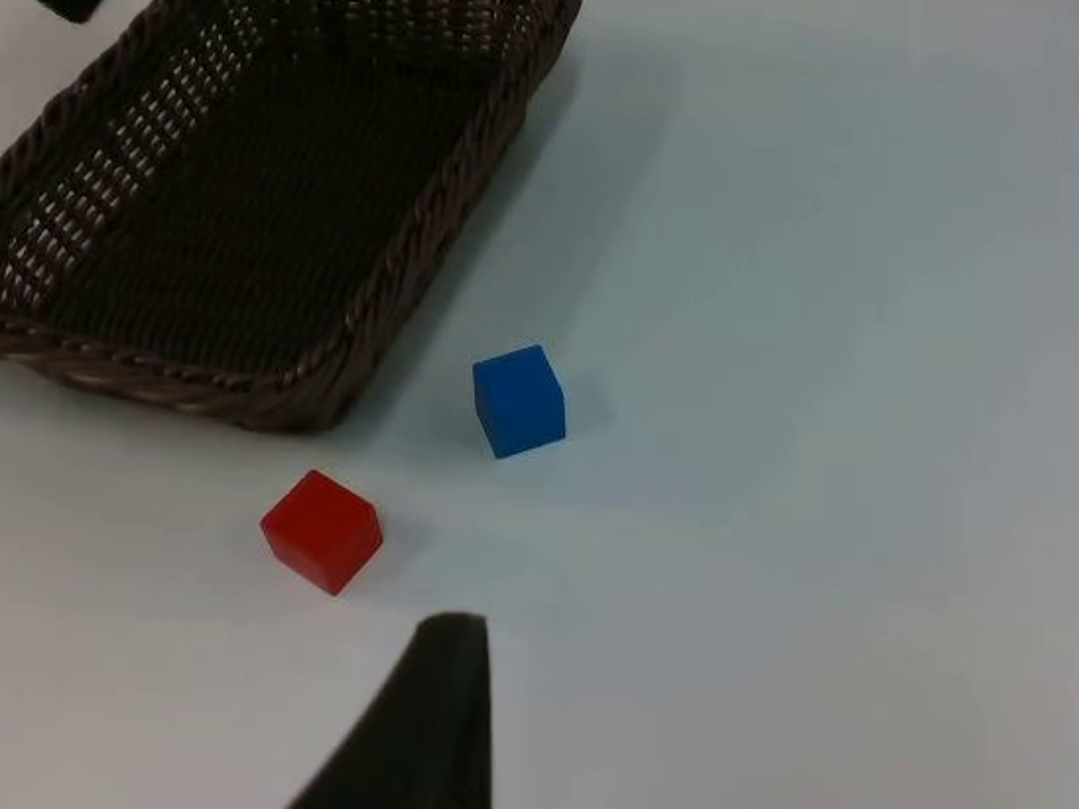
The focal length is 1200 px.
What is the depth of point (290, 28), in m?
0.642
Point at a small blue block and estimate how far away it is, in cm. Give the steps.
Position in the image: (518, 402)
Endpoints: (504, 354), (535, 448)
Apparent span = √((535 - 504)² + (448 - 354)²) = 99 px
Physical span ≈ 4.0 cm
Depth = focal length · physical span / apparent span = 1200 · 4.0 / 99 = 48.5 cm
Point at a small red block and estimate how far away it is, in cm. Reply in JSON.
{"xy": [321, 532], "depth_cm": 43.0}
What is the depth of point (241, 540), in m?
0.460
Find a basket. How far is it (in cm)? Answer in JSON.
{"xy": [445, 241], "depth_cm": 51.5}
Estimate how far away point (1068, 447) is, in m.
0.473
